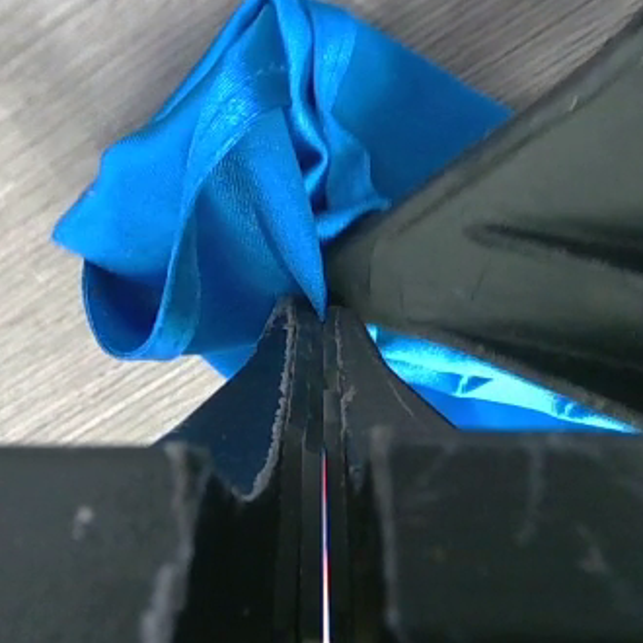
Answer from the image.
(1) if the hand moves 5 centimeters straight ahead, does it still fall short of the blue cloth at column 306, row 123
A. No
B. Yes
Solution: A
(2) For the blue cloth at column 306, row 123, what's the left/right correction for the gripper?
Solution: Left: 0.2 centimeters
